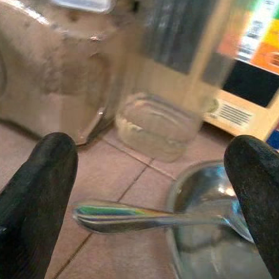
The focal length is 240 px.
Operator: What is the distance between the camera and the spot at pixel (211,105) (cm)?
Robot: It's roughly 25.0 centimeters from the lens.
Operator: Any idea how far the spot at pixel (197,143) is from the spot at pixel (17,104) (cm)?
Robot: Approximately 18.2 centimeters.
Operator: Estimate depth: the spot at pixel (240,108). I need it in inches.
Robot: Around 9.6 inches.
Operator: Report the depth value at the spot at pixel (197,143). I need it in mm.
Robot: Looks like 265 millimeters.
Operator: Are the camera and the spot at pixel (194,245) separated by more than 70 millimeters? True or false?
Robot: True
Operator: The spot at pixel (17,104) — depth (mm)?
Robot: The camera is 201 millimeters from the spot at pixel (17,104).
